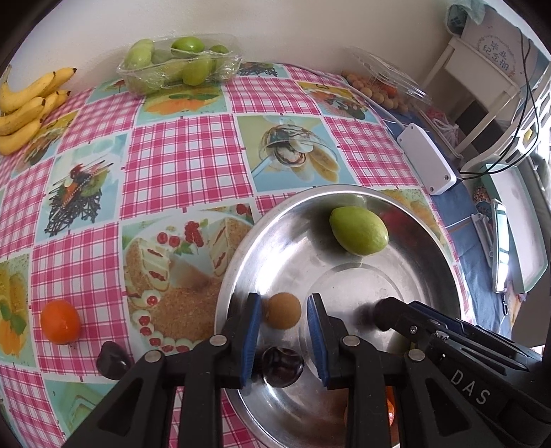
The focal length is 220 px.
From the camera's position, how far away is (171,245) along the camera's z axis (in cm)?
15.4

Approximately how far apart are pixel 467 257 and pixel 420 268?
142 mm

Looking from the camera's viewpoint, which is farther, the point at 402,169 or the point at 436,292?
the point at 402,169

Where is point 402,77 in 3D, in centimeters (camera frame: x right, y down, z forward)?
(23.8, -28.9, 29.8)

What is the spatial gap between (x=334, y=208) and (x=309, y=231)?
0.093 ft

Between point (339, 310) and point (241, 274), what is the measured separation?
88 mm

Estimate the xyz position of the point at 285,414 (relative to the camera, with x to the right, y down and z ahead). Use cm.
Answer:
(0.6, 13.1, 10.8)

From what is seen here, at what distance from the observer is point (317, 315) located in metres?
0.093

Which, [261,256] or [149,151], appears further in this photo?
[149,151]

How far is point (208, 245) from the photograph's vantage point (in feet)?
0.527

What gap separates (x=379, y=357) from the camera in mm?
59

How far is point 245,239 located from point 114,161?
0.171 meters

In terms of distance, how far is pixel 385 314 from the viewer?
134 mm

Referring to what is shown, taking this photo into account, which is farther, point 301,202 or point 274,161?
point 274,161

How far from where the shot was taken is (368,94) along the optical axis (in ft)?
1.137

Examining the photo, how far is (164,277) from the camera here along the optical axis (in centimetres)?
14.2

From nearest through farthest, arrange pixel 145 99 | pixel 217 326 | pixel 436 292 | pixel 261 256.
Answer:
pixel 217 326
pixel 261 256
pixel 436 292
pixel 145 99

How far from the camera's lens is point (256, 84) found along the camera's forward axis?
289 mm

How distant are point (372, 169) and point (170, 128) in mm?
243

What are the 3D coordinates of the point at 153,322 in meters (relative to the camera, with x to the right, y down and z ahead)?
(-0.087, 0.067, 0.126)

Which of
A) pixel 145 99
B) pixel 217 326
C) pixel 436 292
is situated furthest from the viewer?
pixel 145 99

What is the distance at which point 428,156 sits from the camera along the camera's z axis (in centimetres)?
25.5

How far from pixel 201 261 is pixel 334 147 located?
0.198 meters
